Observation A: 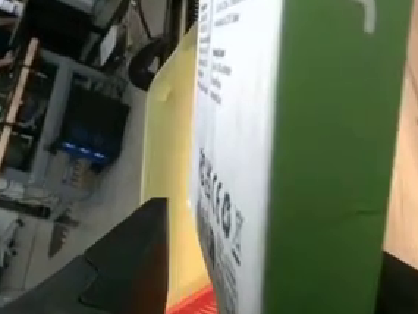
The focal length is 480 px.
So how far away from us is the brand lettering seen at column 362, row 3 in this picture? From the viewpoint of this photo, the brand lettering seen at column 362, row 3 is 0.05 m away.
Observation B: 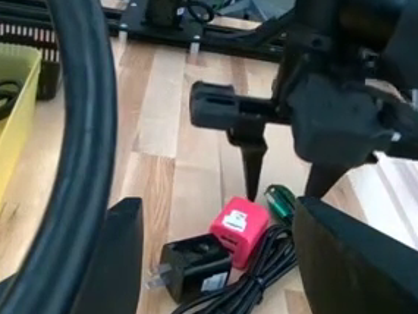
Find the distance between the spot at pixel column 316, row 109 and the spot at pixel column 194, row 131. The actual distance between the spot at pixel column 316, row 109 and the spot at pixel column 194, row 131 is close to 0.22 m.
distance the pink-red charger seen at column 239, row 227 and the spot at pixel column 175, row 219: Going straight from the pink-red charger seen at column 239, row 227 to the spot at pixel column 175, row 219 covers 0.07 m.
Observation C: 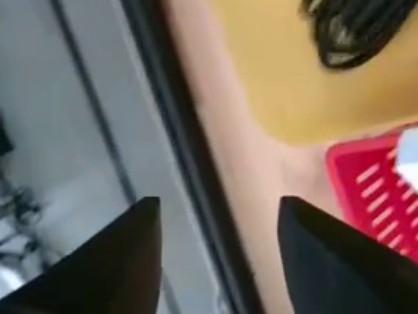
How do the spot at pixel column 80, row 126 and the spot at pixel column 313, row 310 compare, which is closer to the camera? Comparing the spot at pixel column 80, row 126 with the spot at pixel column 313, row 310, the nearer to the camera is the spot at pixel column 313, row 310.
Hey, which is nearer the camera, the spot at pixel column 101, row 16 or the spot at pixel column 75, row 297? When the spot at pixel column 101, row 16 and the spot at pixel column 75, row 297 are compared by distance to the camera, the closer is the spot at pixel column 75, row 297.
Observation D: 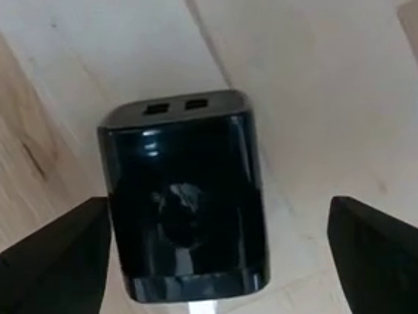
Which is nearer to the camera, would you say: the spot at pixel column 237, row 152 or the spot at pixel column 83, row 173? Between the spot at pixel column 237, row 152 and the spot at pixel column 83, row 173, the one more in the foreground is the spot at pixel column 237, row 152.
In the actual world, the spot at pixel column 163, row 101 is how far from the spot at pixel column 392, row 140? The actual distance between the spot at pixel column 163, row 101 and the spot at pixel column 392, row 140 is close to 0.06 m.
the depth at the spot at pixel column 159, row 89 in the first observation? In camera coordinates, the spot at pixel column 159, row 89 in the first observation has a depth of 0.51 m.
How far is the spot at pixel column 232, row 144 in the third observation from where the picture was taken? The depth of the spot at pixel column 232, row 144 in the third observation is 0.31 m.
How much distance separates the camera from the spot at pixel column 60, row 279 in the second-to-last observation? The camera sees the spot at pixel column 60, row 279 in the second-to-last observation at a depth of 0.07 m.
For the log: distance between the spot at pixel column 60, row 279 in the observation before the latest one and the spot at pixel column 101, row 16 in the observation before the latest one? The actual distance between the spot at pixel column 60, row 279 in the observation before the latest one and the spot at pixel column 101, row 16 in the observation before the latest one is close to 1.69 m.
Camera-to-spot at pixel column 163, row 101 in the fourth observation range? The estimated depth of the spot at pixel column 163, row 101 in the fourth observation from the camera is 0.11 m.
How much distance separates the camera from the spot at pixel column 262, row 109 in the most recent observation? The camera sees the spot at pixel column 262, row 109 in the most recent observation at a depth of 0.12 m.
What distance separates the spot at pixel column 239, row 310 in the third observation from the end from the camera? Along the camera's viewing axis, the spot at pixel column 239, row 310 in the third observation from the end is 0.31 m out.
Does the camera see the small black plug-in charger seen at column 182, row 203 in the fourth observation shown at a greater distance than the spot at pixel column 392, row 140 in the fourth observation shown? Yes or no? No.
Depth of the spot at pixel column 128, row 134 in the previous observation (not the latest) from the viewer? The distance from the camera to the spot at pixel column 128, row 134 in the previous observation (not the latest) is 1.84 m.
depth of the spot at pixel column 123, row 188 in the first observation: Looking through the camera, the spot at pixel column 123, row 188 in the first observation is about 3.24 m away.
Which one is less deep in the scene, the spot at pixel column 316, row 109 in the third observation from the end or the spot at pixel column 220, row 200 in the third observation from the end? For the spot at pixel column 316, row 109 in the third observation from the end versus the spot at pixel column 220, row 200 in the third observation from the end, closer to the camera is the spot at pixel column 316, row 109 in the third observation from the end.
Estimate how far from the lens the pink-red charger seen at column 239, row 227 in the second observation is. The distance from the camera to the pink-red charger seen at column 239, row 227 in the second observation is 0.35 m.
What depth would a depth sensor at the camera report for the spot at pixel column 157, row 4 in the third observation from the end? The distance from the camera to the spot at pixel column 157, row 4 in the third observation from the end comes out to 0.69 m.
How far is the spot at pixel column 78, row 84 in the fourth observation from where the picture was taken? Seen from the camera, the spot at pixel column 78, row 84 in the fourth observation lies at a depth of 0.12 m.
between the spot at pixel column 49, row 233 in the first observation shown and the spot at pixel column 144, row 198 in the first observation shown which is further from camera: Between the spot at pixel column 49, row 233 in the first observation shown and the spot at pixel column 144, row 198 in the first observation shown, the one lying at greater depth is the spot at pixel column 49, row 233 in the first observation shown.
